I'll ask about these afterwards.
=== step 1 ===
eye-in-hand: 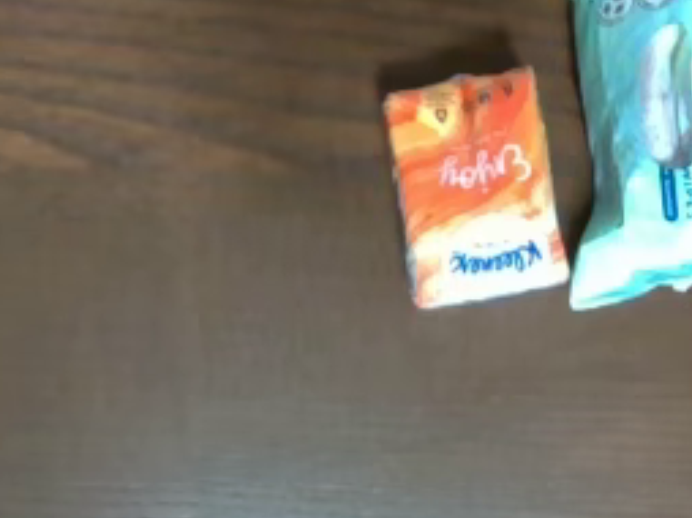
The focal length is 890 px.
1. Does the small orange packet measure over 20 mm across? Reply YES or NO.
YES
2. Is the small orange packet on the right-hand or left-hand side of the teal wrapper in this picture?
left
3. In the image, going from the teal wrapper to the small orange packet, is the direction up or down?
down
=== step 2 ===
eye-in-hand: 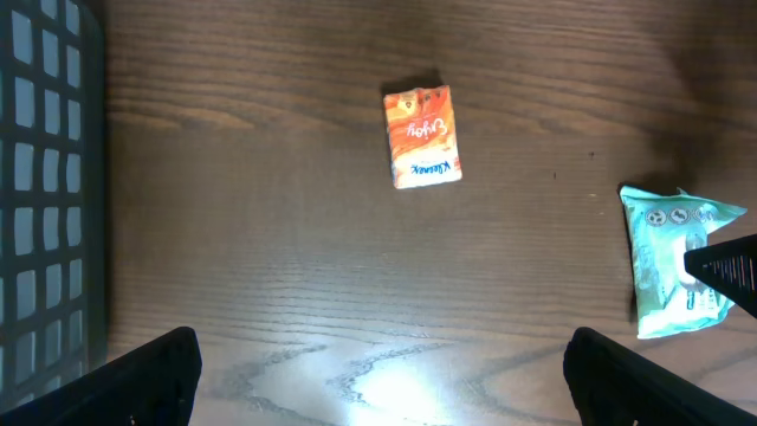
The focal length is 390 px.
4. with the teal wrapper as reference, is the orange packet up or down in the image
up
